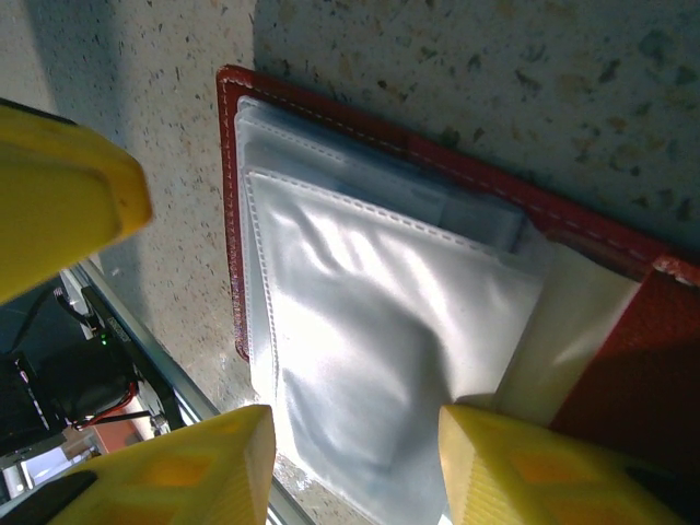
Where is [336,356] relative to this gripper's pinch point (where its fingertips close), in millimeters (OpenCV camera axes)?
(-5, -12, 17)

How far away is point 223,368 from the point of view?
0.706 feet

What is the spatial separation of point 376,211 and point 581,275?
0.117 ft

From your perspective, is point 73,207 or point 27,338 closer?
point 73,207

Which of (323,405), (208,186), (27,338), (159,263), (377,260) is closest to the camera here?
(377,260)

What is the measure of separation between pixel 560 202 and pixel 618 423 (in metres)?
0.036

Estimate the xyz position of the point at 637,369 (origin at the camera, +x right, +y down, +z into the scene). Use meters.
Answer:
(0.041, 0.015, 0.061)

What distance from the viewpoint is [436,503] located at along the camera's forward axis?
0.106m

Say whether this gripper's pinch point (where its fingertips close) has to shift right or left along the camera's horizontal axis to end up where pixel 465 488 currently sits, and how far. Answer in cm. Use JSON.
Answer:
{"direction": "right", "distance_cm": 1.9}

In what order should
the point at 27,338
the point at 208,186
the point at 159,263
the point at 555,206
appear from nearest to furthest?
the point at 555,206 < the point at 208,186 < the point at 159,263 < the point at 27,338

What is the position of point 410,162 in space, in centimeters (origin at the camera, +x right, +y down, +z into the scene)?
(1.1, -1.9, 7.9)

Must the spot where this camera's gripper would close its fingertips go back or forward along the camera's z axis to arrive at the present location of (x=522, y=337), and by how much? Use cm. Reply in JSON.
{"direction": "back", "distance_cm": 2.1}

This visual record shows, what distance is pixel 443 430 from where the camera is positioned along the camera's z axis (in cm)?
8.9

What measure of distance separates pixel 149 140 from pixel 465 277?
0.508 ft

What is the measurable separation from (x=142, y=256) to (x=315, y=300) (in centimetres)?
18.5

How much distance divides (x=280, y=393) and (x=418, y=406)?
57 mm

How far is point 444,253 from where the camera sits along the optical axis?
0.241ft

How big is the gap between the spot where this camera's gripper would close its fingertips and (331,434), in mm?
36

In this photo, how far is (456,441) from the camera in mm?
80

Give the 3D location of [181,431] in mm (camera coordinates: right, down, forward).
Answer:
(-31, 30, 77)

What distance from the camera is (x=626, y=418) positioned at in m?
0.065

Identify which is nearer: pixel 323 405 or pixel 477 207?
pixel 477 207

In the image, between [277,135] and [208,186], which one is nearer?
[277,135]

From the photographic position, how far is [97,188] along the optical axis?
0.084 m

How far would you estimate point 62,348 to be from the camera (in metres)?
0.389

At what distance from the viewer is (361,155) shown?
8.3 centimetres

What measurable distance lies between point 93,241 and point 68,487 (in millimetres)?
46
